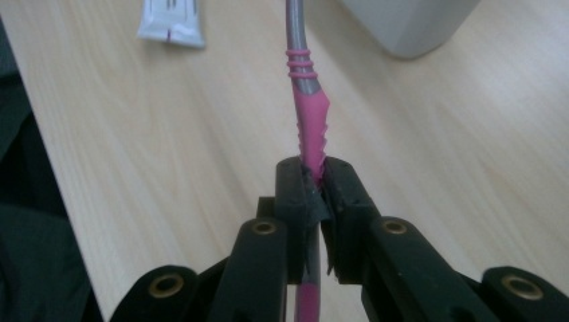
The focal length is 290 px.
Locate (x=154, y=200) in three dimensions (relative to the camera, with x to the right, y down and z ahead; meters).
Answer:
(-0.083, 0.026, 0.187)

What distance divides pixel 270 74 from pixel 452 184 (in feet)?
0.494

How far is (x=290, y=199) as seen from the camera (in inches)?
3.03

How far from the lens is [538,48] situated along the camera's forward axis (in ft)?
0.776

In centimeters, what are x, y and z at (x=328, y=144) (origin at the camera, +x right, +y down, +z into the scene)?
(3.1, -1.2, 20.4)

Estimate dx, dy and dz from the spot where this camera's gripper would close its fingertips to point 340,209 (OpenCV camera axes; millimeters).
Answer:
(6, 6, -36)

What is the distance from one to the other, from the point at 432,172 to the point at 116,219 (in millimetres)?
210

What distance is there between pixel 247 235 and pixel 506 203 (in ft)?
0.664

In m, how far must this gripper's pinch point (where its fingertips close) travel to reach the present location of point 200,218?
0.099

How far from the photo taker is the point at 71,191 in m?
0.187

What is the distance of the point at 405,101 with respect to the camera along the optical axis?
0.216m

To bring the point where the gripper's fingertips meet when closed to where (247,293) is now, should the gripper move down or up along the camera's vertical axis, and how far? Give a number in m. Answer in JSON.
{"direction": "down", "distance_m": 0.017}

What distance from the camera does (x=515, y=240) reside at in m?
0.186

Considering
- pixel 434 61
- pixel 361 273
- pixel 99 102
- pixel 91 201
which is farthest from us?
pixel 434 61

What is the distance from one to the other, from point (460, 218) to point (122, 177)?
0.223m

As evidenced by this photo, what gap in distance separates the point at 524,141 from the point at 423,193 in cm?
8.9

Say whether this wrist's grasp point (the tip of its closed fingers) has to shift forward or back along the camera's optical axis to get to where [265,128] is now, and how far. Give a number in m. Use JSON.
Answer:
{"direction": "forward", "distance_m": 0.094}

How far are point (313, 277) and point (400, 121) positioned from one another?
0.156m

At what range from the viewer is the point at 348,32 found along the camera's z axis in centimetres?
23.5

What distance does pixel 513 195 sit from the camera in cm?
19.6

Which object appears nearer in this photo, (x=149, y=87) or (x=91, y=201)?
(x=91, y=201)

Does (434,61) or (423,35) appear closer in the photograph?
(423,35)

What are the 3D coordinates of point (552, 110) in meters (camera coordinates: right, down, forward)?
(0.202, -0.038, 0.218)

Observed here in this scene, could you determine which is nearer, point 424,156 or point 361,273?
point 361,273

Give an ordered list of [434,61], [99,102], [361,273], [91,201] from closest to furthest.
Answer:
[361,273] → [91,201] → [99,102] → [434,61]

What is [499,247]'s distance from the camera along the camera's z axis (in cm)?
18.4

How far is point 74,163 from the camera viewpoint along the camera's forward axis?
19.3 cm
